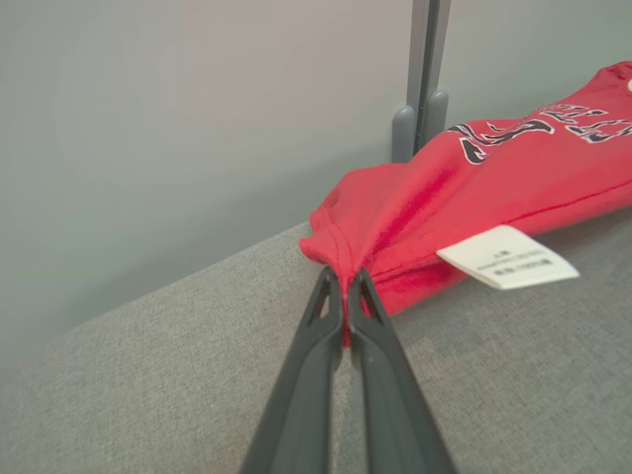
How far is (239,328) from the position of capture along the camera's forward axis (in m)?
0.220

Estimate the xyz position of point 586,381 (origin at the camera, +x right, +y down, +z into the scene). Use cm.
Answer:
(14.8, 7.9, 15.5)

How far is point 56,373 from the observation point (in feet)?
0.751

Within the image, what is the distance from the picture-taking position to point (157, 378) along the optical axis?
0.209 metres

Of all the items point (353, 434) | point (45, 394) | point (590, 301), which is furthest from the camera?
point (45, 394)

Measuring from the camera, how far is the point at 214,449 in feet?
0.569

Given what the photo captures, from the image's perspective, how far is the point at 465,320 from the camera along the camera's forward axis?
0.621 feet

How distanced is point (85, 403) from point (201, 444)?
8.8cm

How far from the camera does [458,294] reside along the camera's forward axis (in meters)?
0.200

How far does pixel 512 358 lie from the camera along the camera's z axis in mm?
170

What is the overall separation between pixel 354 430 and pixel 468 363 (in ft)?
0.246

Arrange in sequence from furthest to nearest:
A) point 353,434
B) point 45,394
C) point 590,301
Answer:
point 45,394 > point 590,301 > point 353,434

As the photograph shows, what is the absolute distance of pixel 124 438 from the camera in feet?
0.617

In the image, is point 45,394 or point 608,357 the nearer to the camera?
point 608,357

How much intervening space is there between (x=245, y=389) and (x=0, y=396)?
180mm

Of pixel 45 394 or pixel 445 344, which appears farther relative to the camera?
pixel 45 394

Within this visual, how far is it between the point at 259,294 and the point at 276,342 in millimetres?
41

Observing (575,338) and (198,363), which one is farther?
(198,363)

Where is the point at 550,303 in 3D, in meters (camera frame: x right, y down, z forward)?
(0.147, 0.042, 0.184)

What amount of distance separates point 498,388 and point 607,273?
0.114 metres

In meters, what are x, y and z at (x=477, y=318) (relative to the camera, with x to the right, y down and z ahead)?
(0.100, 0.050, 0.188)

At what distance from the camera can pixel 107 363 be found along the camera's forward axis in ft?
0.736

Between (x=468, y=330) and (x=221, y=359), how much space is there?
0.508ft
